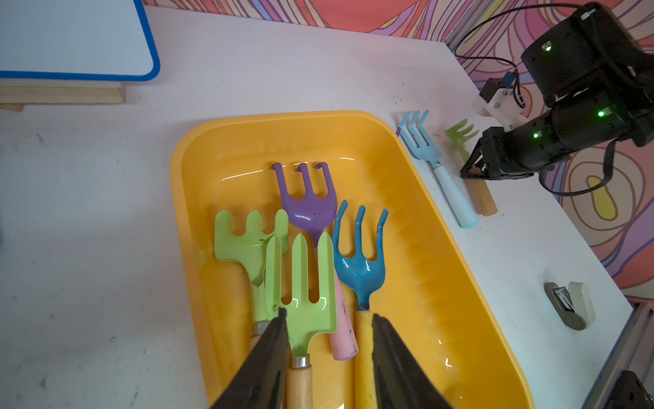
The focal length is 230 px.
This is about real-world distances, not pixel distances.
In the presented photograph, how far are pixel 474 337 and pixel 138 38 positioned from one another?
0.43 meters

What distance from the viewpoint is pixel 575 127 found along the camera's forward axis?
259 millimetres

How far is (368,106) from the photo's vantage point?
0.41 metres

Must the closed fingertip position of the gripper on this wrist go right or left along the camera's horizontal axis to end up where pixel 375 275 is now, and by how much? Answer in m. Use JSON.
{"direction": "right", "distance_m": 0.057}

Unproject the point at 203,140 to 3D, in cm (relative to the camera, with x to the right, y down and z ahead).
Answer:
(-11.4, -5.2, 21.0)

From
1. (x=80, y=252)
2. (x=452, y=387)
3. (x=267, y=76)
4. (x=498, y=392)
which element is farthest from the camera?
(x=267, y=76)

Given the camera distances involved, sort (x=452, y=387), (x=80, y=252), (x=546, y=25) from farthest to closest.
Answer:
1. (x=546, y=25)
2. (x=452, y=387)
3. (x=80, y=252)

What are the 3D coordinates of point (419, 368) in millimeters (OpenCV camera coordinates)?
(27, 46, 67)

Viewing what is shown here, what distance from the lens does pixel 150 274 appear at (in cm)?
20.3

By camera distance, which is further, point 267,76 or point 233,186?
point 267,76

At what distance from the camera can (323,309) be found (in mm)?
227

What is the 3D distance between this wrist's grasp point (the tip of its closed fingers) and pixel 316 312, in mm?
142

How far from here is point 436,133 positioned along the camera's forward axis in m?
0.45

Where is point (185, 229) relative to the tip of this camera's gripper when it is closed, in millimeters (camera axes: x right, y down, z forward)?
(-106, -31, 74)

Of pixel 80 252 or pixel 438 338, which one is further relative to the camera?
pixel 438 338

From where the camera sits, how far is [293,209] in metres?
0.26

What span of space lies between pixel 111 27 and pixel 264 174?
17.3 cm

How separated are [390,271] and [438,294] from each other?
58 mm

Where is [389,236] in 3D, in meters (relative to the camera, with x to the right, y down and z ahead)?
(0.084, 0.044, 0.308)

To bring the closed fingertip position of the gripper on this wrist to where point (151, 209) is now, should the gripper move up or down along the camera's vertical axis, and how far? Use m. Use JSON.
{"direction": "up", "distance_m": 0.043}

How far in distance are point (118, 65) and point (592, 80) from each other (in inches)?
18.80

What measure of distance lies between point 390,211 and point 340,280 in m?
0.12

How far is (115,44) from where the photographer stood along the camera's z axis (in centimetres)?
20.1

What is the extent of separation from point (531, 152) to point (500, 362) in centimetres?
24.4

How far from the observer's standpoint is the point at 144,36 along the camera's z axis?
0.20 metres

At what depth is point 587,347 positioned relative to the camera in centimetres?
35.5
